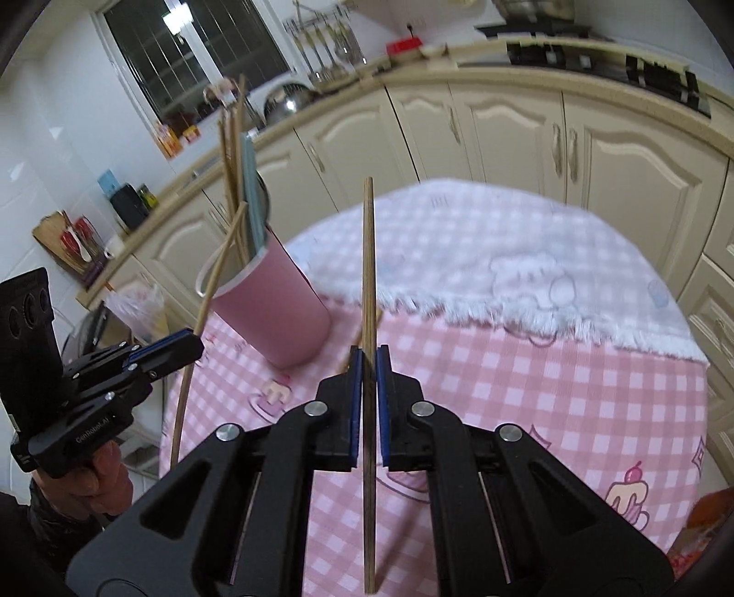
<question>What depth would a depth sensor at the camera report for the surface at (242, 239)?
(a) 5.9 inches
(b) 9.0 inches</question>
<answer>b</answer>
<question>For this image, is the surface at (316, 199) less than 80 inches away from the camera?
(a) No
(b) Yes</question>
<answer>b</answer>
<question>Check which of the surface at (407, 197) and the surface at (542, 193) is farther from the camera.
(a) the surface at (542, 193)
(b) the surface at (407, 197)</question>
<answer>a</answer>
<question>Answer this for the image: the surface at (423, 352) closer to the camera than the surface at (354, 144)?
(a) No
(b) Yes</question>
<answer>b</answer>
